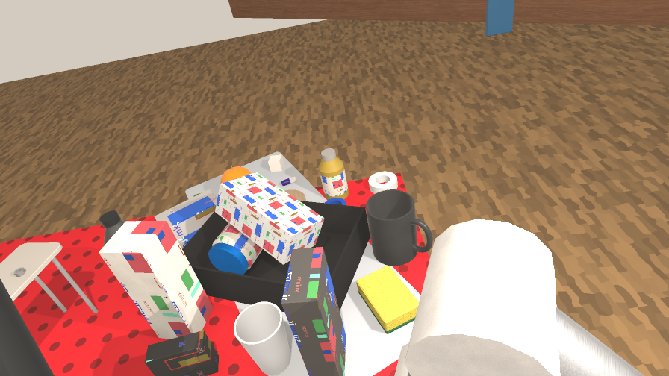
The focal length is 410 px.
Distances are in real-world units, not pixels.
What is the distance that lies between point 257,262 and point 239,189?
0.166m

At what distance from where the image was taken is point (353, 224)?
793mm

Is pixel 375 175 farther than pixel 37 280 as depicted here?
Yes

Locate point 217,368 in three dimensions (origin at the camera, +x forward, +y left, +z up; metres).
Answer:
(0.625, 0.176, -0.273)

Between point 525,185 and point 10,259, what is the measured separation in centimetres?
186.2

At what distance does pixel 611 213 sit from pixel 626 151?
495 mm

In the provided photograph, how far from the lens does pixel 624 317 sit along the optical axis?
1306 mm

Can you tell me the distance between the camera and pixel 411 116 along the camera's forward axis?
2.617 meters

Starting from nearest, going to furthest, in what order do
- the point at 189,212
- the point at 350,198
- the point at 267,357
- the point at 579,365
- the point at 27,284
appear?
the point at 579,365
the point at 267,357
the point at 27,284
the point at 189,212
the point at 350,198

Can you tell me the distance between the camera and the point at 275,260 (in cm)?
79.1

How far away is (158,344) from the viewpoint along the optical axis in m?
0.600

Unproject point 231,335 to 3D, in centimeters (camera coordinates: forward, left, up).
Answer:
(67.4, 16.7, -24.0)

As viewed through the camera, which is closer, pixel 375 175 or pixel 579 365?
pixel 579 365

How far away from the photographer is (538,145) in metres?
2.125

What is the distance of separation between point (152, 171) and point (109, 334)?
6.795ft

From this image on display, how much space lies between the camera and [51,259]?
2.212 ft

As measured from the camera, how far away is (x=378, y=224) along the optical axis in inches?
27.00
